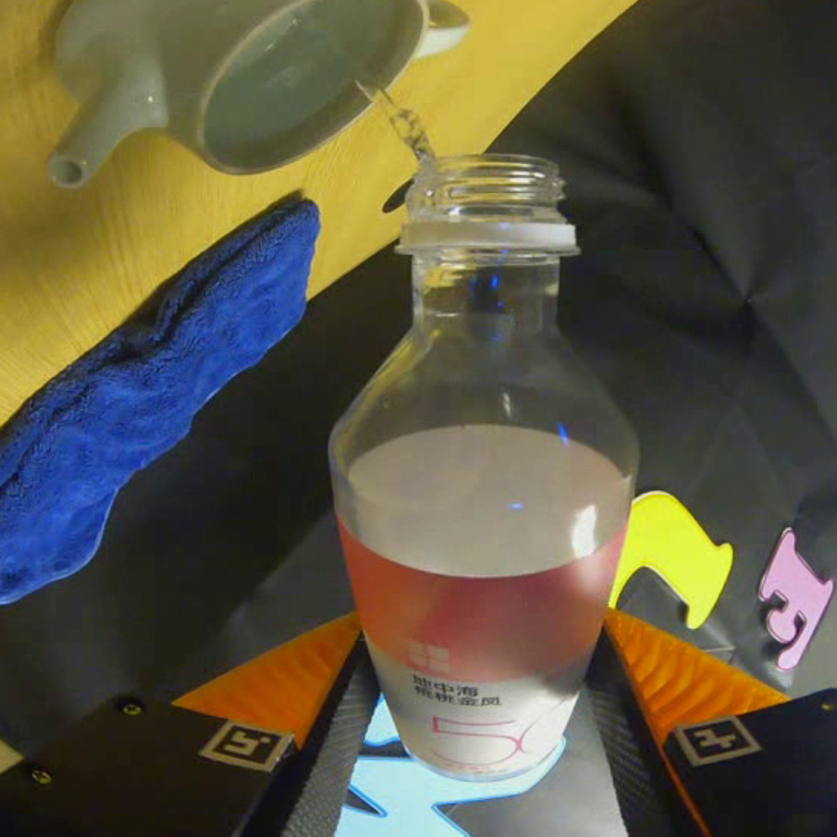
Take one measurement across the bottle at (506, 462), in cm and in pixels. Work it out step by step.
True size: about 5.1 cm
Edges: (333, 485), (637, 446)
Apparent size = sqrt((637 - 333)^2 + (485 - 446)^2) = 306 px
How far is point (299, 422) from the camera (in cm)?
48.6
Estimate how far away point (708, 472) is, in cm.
64.7
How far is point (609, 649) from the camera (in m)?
0.103
